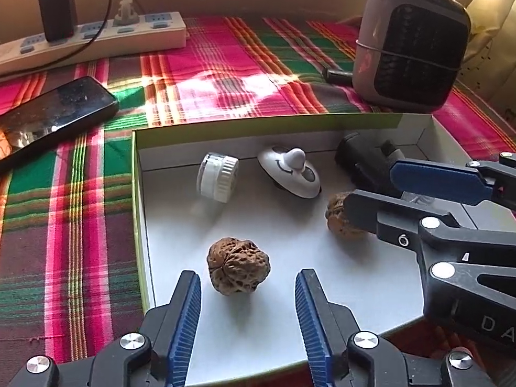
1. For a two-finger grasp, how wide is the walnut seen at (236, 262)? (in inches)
Roughly 1.1 inches.
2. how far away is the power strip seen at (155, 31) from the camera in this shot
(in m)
Roughly 0.320 metres.
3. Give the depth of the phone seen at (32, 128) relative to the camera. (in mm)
Roughly 213 millimetres.
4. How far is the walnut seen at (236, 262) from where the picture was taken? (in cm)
Roughly 13.8 centimetres.
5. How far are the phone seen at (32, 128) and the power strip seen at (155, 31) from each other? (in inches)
Roughly 7.2 inches.
